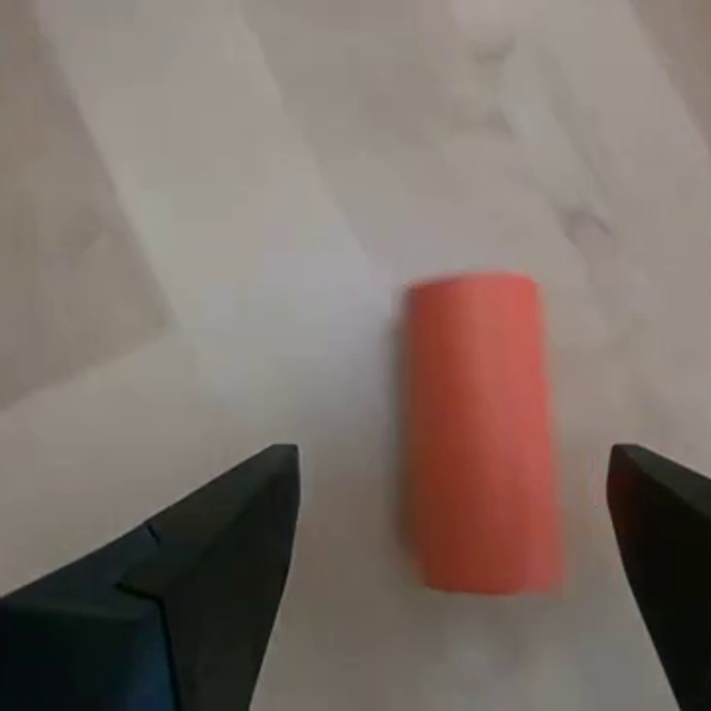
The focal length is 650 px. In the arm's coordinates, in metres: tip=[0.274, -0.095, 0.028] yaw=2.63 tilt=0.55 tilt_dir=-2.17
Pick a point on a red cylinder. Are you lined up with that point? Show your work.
Red cylinder: pixel (484, 435)
Going straight down, the gripper lands at: (450, 467)
Error right in the image ≈ 0.007 m
Error up in the image ≈ 0.006 m
Image right, in the arm's axes = (cos(yaw), sin(yaw)) = (cos(2.63), sin(2.63)) = (-0.872, 0.490)
Image up, in the arm's axes = (-sin(yaw), cos(yaw)) = (-0.490, -0.872)
Move = error right · image right + error up · image up = 0.007 · (-0.872, 0.490) + 0.006 · (-0.490, -0.872) = (-0.009, -0.002) m
Goal = tip + move = (0.274, -0.095) + (-0.009, -0.002) = (0.265, -0.097) m
Distance to move = √((-0.009)² + (-0.002)²) = 0.009 m
Lined up (within 0.02 m)? 0.009 < 0.02, so yes
